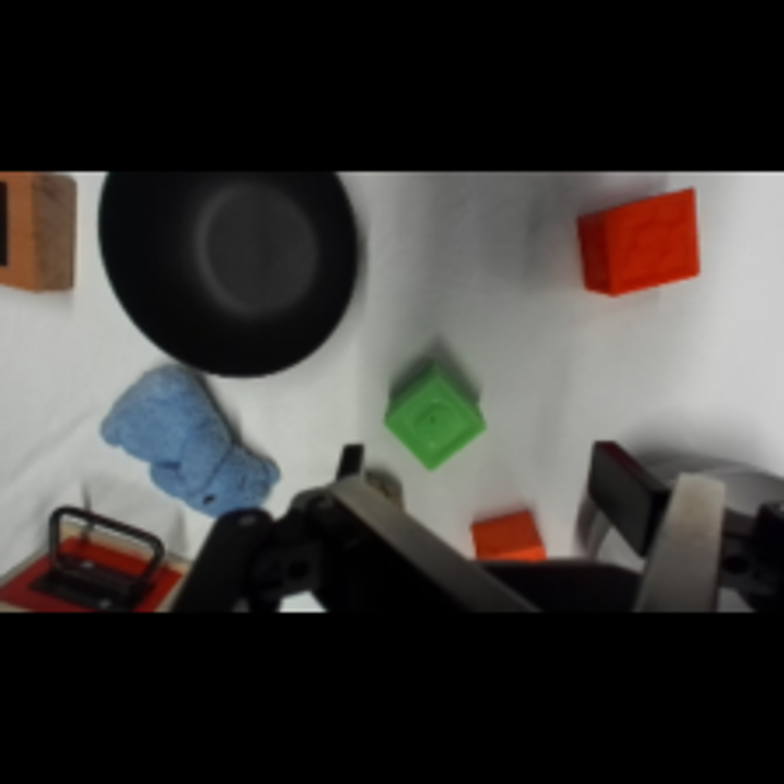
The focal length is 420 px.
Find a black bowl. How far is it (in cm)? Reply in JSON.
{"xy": [229, 274], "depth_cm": 34.0}
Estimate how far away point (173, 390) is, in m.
0.335
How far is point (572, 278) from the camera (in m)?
0.326
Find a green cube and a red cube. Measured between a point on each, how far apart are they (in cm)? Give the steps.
Green cube: at (432, 418), depth ≈ 31.6 cm
Red cube: at (649, 243), depth ≈ 27.1 cm
Gap in the image plane ≈ 17.7 cm
Depth gap = 31.6 − 27.1 = 4.5 cm
Total distance = √(gap in the image plane² + depth gap²) = √(17.7² + 4.5²) = 18.3 cm
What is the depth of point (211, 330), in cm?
33.1
